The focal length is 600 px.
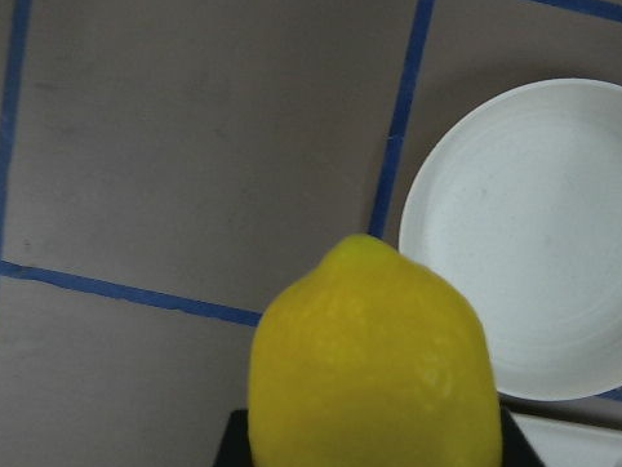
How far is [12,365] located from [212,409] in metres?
0.14

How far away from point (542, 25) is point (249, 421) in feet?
1.03

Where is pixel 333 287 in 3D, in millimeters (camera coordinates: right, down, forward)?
(6, 13, 150)

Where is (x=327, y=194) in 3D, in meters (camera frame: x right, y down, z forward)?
(0.010, -0.025, 0.382)

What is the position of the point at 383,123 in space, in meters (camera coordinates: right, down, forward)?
(0.046, -0.069, 0.373)

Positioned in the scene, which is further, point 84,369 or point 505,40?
point 84,369

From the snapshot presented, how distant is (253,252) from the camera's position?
38.9 cm

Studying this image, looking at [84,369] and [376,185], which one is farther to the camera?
[84,369]

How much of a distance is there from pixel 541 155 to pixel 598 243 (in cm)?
6.9

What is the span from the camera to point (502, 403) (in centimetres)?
40.7

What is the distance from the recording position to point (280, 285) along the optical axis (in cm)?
39.3

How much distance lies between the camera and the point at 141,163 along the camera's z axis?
0.38m

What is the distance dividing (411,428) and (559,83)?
272mm

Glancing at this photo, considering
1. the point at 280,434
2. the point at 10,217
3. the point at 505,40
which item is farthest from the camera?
the point at 10,217

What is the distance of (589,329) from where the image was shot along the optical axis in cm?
39.1

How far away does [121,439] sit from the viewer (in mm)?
414

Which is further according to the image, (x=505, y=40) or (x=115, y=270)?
(x=115, y=270)

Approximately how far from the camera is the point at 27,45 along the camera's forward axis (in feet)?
1.21

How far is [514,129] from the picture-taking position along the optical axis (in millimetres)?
365

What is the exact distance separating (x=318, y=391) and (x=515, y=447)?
0.04 meters

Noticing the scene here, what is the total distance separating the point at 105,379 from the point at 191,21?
0.787 ft

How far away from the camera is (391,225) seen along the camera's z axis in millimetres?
385

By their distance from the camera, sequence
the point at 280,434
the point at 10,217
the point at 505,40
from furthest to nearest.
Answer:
the point at 10,217, the point at 505,40, the point at 280,434
